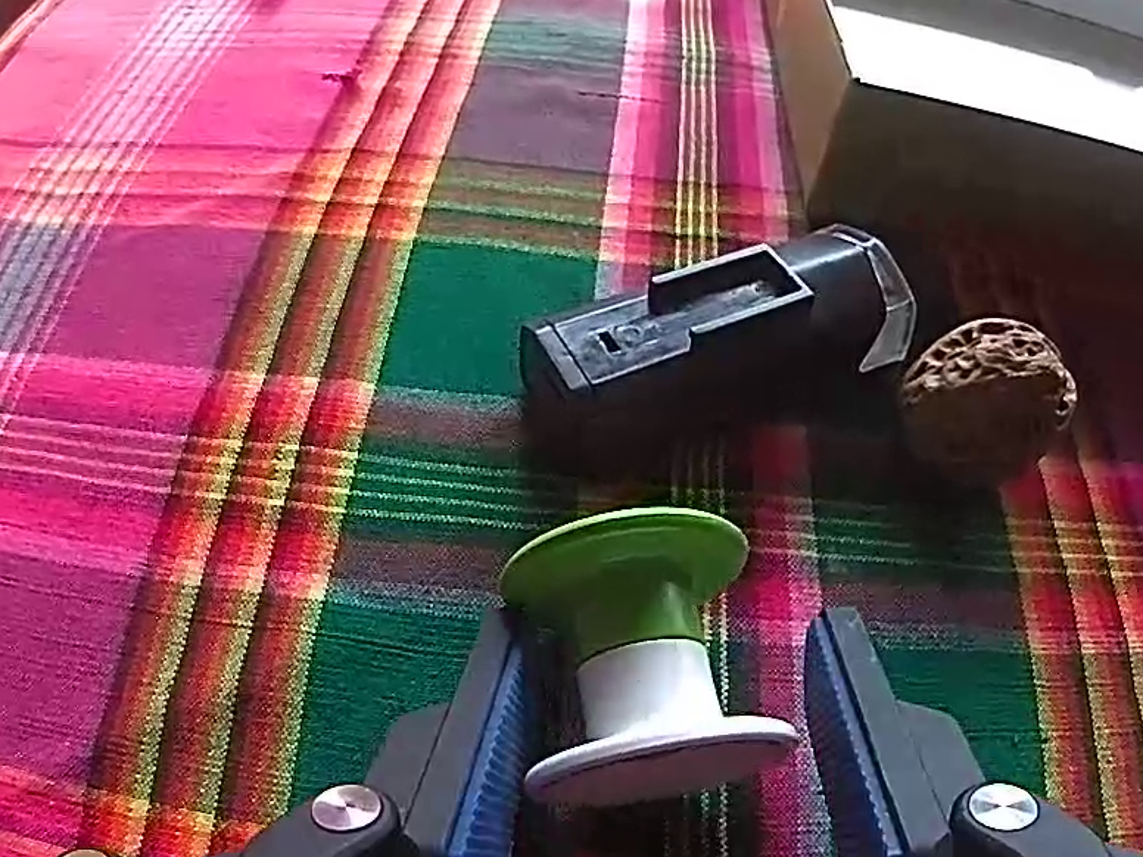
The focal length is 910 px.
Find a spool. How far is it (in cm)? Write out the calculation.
Location: (623, 583)
Opposite edges: (629, 510), (666, 796)
Span in pixels = sqrt((666 - 629)**2 + (796 - 510)**2) = 288 px
True span ~ 3.5 cm
Distance = focal length * true span / span in pixels = 910 * 3.5 / 288 = 11.1 cm
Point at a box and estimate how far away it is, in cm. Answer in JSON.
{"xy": [966, 58], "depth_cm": 25.5}
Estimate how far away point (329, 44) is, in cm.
21.3
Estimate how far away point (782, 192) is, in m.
0.200
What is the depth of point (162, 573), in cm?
12.5
